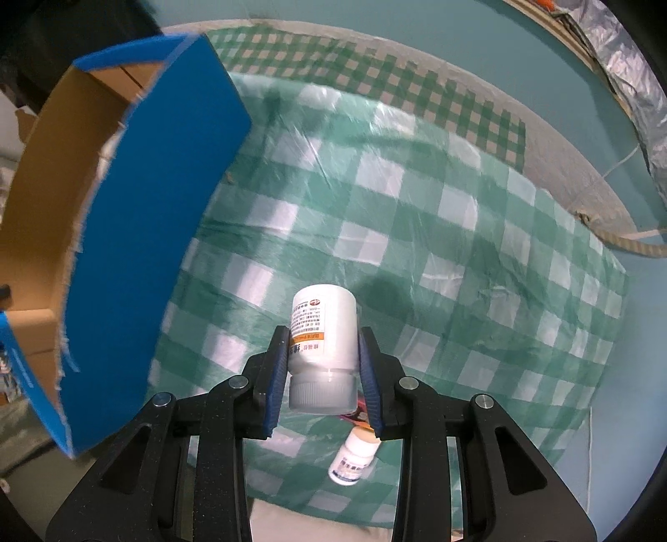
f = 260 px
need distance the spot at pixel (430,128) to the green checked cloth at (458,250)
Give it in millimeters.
Close to 108mm.
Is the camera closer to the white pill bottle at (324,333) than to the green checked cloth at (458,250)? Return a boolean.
true
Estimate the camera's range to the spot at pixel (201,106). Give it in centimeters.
Roughly 12.3cm.
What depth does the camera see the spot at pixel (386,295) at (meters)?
It's 0.182m away.
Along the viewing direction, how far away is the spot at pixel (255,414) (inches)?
About 2.6in.
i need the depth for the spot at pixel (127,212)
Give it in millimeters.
Depth: 108mm.
